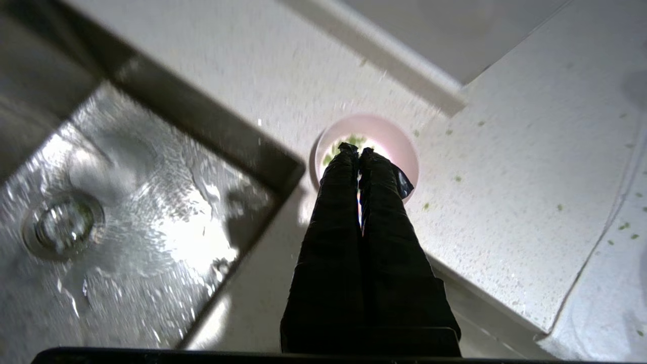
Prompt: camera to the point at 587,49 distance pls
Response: 23.0 inches

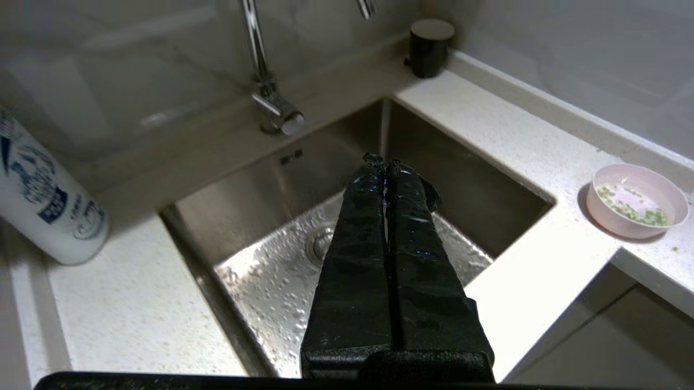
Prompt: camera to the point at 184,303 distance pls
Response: 17.9 inches

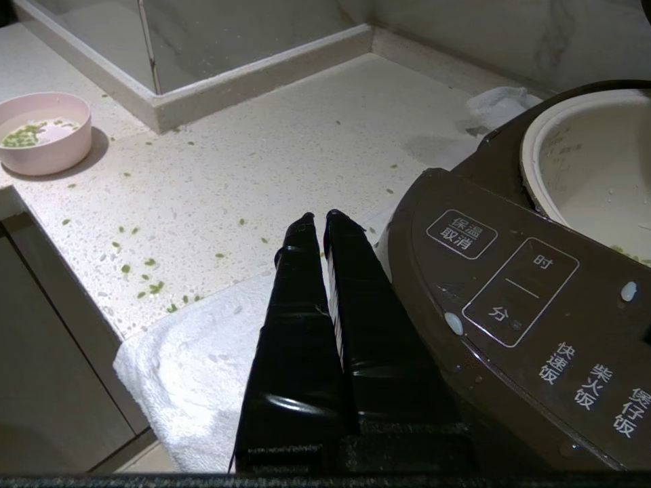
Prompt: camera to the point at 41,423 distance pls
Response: 28.6 inches

